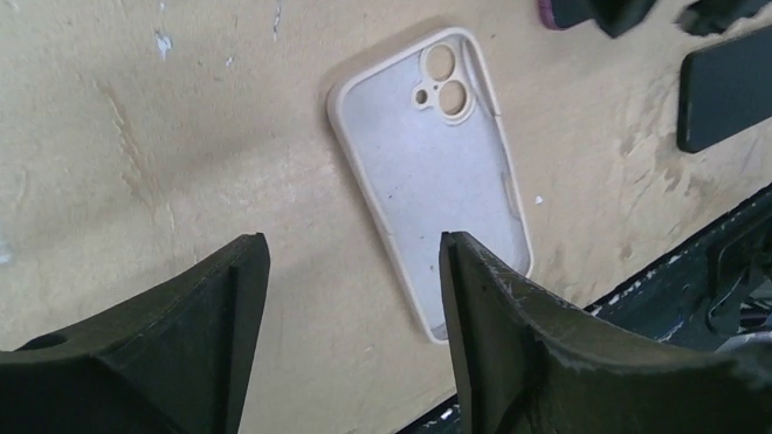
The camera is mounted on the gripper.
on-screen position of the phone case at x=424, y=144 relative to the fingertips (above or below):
above
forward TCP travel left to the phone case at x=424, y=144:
0.080 metres
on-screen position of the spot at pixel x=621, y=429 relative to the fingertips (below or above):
below
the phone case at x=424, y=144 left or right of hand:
right
